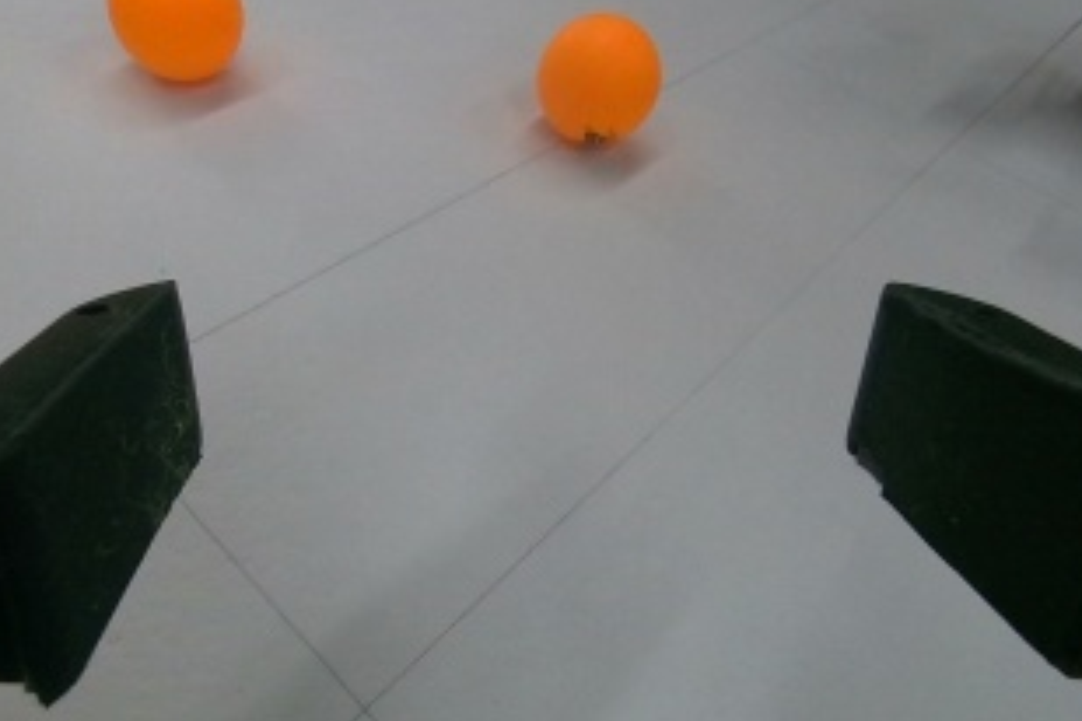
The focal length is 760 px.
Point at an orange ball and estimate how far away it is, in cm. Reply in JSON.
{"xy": [173, 1], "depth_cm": 22.4}
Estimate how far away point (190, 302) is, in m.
0.190
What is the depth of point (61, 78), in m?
0.242
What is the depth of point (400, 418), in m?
0.177
